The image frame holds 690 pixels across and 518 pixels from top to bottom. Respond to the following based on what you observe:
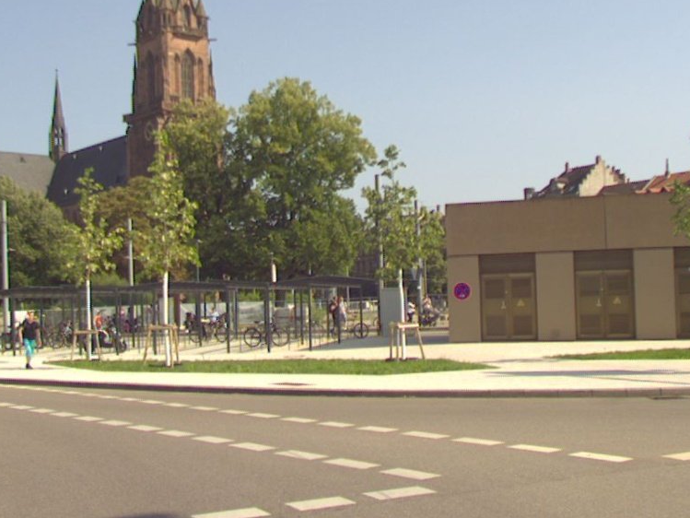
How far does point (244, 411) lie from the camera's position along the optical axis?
12.4 meters

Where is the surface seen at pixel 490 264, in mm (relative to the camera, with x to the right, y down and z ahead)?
(4781, 161, 30793)

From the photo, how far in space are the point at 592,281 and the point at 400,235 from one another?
364 inches

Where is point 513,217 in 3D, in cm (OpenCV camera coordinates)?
(545, -134, 3040)

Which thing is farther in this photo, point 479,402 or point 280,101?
point 280,101

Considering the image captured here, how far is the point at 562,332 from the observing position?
29.9 m

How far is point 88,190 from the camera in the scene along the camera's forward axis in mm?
28624

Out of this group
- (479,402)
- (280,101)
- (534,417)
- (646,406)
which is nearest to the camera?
(534,417)

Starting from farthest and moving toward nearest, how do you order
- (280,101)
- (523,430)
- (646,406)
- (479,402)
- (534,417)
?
(280,101) > (479,402) > (646,406) > (534,417) > (523,430)

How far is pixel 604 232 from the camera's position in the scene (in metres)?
29.9

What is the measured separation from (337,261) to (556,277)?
156 feet

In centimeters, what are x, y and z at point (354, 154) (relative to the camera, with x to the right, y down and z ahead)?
(64, -842, 7684)

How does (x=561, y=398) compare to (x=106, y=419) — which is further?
(x=561, y=398)

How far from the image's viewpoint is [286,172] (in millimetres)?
78442

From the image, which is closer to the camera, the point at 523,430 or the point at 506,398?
the point at 523,430

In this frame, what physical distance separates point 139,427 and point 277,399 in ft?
13.2

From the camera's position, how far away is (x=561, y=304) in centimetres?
2998

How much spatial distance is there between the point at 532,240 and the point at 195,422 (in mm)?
20757

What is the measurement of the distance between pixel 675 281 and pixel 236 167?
52.4 meters

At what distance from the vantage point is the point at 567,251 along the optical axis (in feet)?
98.7

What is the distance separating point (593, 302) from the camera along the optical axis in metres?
30.1

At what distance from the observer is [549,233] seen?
30.2 meters

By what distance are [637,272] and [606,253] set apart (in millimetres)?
1116
